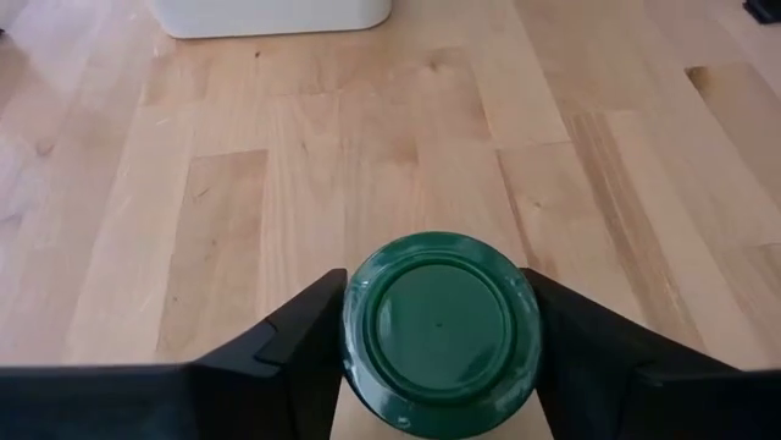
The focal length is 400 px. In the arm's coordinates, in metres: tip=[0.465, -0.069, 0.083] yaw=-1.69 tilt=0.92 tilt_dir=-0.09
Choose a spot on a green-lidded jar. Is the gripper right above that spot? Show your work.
Green-lidded jar: pixel (439, 330)
Where the gripper would land: (430, 293)
Gap right in the image ≈ 0.000 m
Gap up in the image ≈ -0.018 m
Image right, in the arm's axes = (cos(yaw), sin(yaw)) = (cos(-1.69), sin(-1.69)) = (-0.119, -0.993)
Image up, in the arm's axes = (-sin(yaw), cos(yaw)) = (0.993, -0.119)
Move = gap right × image right + gap up × image up = 0.000 × (-0.119, -0.993) + (-0.018) × (0.993, -0.119) = (-0.018, 0.002) m
New position = tip + move = (0.465, -0.069) + (-0.018, 0.002) = (0.447, -0.067) m
Length of the move = √((-0.018)² + 0.002²) = 0.018 m
Lined up (within 0.02 m)? 0.018 < 0.02, so yes
